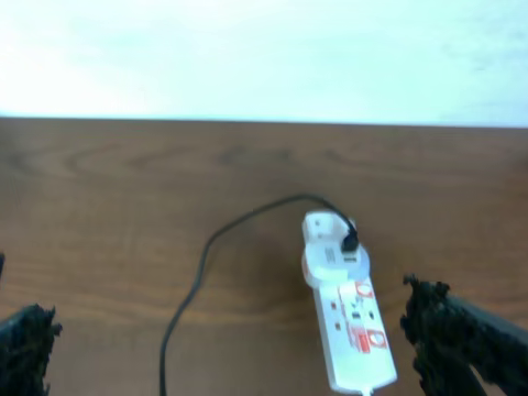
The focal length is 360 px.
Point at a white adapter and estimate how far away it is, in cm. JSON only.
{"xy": [336, 268], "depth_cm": 38.1}
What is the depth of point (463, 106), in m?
0.581
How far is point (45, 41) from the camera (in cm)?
51.4
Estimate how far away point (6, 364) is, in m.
0.074
